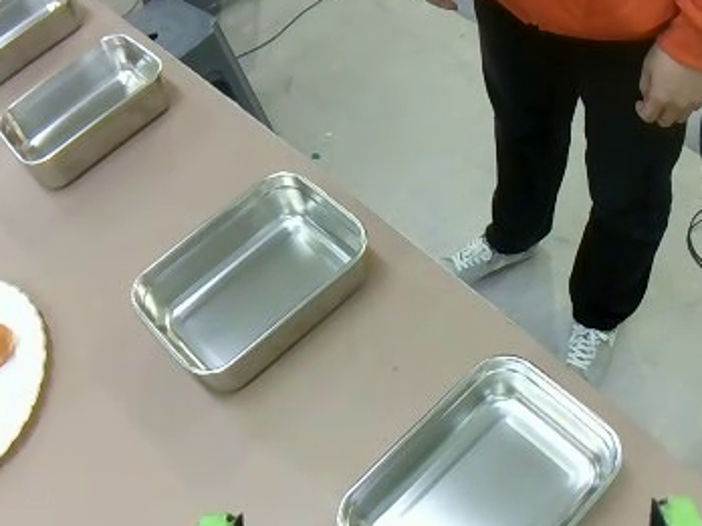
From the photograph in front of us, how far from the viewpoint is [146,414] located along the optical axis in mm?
591

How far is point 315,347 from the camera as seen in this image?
1.981ft

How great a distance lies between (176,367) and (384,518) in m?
0.23

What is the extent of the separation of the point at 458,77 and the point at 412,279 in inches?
62.11

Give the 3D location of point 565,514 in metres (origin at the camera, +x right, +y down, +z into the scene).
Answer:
(0.153, 0.180, 0.482)

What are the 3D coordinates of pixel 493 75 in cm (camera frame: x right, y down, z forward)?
(23.6, -32.0, 118.8)

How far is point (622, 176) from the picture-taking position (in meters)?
1.08

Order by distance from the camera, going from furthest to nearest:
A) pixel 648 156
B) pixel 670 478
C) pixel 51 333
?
pixel 648 156 → pixel 51 333 → pixel 670 478

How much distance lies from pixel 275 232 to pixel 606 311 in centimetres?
96.5

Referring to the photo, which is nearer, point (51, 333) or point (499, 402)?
point (499, 402)

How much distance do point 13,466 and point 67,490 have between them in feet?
0.21

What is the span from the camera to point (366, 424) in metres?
0.56

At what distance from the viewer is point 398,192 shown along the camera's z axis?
1867 mm

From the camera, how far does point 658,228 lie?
1192mm

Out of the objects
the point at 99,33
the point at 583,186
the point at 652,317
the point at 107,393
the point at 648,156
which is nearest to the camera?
the point at 107,393

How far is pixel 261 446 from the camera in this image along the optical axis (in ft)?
1.84

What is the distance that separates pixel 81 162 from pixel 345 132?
4.349ft

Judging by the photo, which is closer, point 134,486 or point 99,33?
point 134,486

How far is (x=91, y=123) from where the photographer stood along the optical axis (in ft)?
2.39

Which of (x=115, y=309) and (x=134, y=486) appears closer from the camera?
(x=134, y=486)

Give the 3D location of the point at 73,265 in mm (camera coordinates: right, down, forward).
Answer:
(-278, -2, 693)

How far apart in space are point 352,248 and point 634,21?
432 mm

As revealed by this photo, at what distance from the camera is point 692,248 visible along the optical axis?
1.65 m
